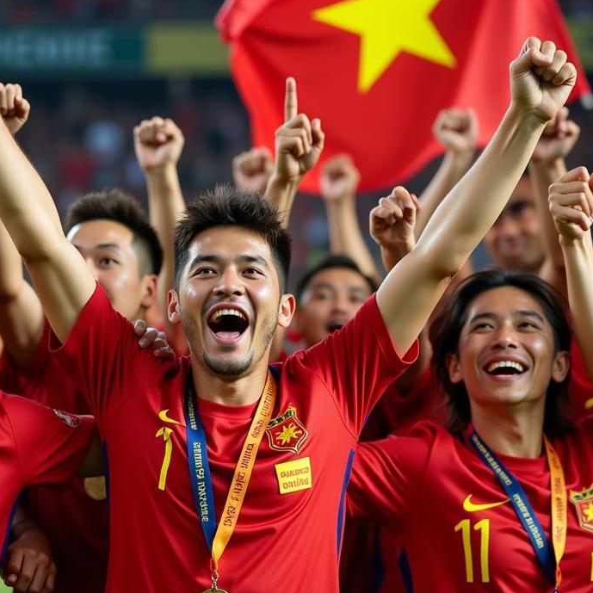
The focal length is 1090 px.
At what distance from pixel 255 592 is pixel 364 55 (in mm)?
3898

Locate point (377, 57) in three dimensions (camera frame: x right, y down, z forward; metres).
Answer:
(0.44, -1.30, 5.96)

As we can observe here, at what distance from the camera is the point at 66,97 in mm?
20019

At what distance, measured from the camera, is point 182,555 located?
275cm

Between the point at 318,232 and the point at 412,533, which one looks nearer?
the point at 412,533

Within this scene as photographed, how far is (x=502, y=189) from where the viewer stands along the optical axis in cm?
291

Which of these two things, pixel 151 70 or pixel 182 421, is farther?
pixel 151 70

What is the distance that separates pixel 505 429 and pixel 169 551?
118 cm

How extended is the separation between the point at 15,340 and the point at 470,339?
1500 millimetres

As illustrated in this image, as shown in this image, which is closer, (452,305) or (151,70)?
(452,305)

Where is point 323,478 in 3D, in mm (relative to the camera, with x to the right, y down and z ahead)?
(71, 481, 2876)

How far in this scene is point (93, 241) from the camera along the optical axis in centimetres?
395

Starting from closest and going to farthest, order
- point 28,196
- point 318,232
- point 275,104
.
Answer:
point 28,196 → point 275,104 → point 318,232

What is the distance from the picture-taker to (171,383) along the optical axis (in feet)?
9.84

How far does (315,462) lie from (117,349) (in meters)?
0.62

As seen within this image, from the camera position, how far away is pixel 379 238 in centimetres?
324

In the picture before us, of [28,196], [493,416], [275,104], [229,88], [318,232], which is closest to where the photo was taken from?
[28,196]

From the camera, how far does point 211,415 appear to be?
9.64 ft

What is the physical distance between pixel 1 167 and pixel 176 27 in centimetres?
1705

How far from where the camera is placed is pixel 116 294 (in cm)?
386

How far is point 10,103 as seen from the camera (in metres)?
3.50

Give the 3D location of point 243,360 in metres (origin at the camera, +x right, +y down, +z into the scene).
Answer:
(-0.14, 0.17, 2.86)

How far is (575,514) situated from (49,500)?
163 cm
